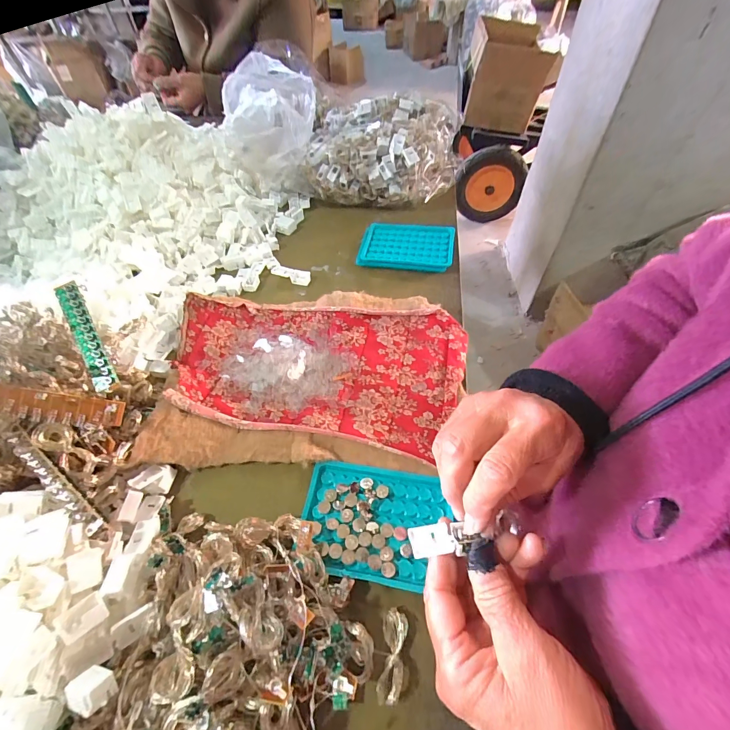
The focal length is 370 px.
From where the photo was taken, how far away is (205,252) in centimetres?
53.8

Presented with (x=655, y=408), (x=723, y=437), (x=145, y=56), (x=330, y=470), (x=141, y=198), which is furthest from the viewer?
(x=145, y=56)

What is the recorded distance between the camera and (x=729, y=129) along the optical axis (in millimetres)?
876

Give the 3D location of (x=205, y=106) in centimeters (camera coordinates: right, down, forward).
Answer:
(-41.5, -67.3, 95.7)

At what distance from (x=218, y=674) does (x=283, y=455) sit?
165mm

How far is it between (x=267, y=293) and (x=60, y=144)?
0.42m

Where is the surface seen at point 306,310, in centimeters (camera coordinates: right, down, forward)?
(-7.5, -7.0, 46.7)

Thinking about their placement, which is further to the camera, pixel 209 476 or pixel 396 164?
pixel 396 164

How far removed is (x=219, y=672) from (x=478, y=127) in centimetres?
185.3

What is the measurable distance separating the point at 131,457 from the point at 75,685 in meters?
0.16

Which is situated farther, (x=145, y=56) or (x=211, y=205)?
(x=145, y=56)

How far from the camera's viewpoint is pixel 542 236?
1.26 m

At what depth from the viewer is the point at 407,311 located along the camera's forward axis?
1.525 feet

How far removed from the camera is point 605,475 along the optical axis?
25.8cm

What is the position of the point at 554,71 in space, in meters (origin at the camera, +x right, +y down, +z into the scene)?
(0.693, -1.075, 1.343)

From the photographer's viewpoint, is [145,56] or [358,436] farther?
[145,56]

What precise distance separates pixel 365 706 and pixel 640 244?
1371 mm

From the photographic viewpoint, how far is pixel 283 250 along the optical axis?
0.58m

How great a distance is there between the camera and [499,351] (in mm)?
1319

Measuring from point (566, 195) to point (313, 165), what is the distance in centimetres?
82.9

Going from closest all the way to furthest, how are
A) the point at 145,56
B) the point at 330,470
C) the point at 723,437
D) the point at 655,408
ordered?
the point at 723,437
the point at 655,408
the point at 330,470
the point at 145,56

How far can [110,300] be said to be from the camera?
1.462ft

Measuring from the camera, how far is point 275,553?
0.29m
